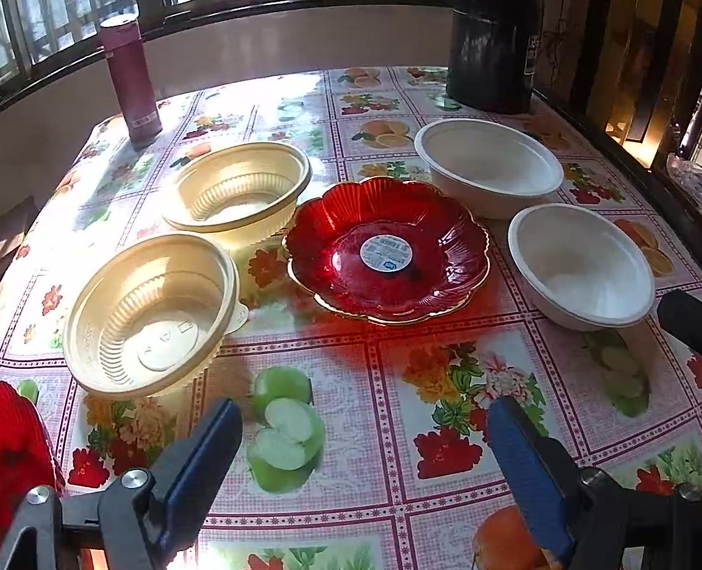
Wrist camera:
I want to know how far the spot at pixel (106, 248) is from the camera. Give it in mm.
342 mm.
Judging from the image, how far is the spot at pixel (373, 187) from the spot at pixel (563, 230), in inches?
Approximately 6.9 in.
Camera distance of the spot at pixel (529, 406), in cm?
21.3 cm from the camera.
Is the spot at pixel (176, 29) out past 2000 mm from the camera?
No
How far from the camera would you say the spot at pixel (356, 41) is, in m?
It's 1.106 m away.
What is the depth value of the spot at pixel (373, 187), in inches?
Roughly 13.2 in from the viewpoint.
